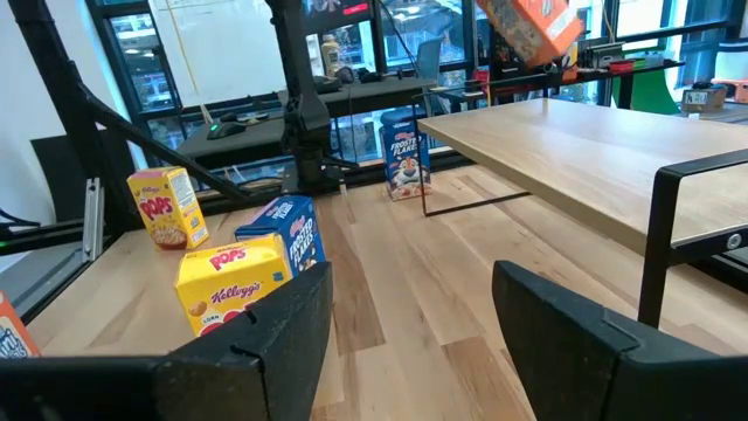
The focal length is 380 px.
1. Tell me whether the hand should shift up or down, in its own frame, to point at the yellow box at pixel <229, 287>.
down
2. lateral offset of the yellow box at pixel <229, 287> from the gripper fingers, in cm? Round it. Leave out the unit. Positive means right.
-11
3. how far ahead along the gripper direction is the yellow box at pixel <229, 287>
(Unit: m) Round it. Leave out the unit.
0.13
